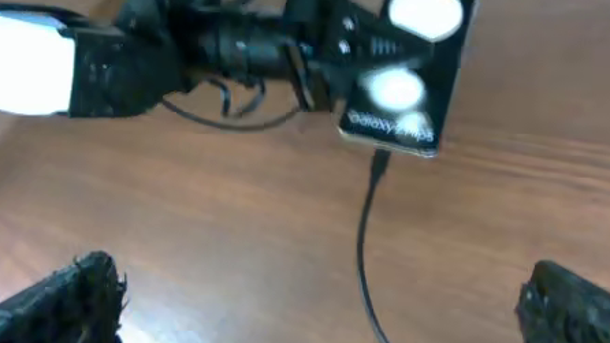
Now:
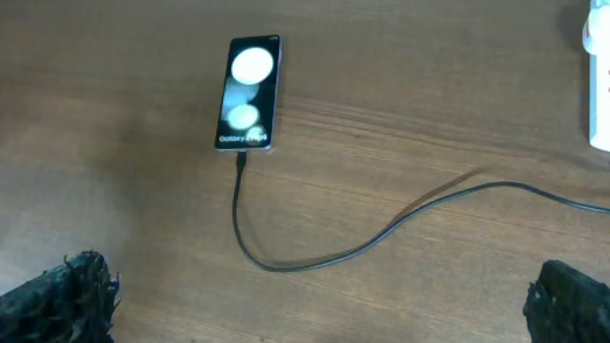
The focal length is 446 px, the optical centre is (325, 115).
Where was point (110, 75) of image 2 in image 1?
[246, 106]
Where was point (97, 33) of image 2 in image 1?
hidden
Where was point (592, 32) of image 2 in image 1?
out of view
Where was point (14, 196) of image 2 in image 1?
[146, 243]
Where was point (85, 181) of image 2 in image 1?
[213, 232]
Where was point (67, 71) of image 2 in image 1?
[206, 103]
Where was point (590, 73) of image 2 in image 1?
out of view
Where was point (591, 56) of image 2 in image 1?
out of view
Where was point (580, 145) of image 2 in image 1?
out of view
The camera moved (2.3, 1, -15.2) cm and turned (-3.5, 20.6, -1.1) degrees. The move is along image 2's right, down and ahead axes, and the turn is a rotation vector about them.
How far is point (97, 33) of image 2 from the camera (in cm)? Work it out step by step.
Same point in image 1: hidden, so can't triangulate
Estimated depth: about 67.1 cm
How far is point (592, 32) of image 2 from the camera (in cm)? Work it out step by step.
Same point in image 1: out of view, so can't triangulate
Estimated depth: about 47.3 cm
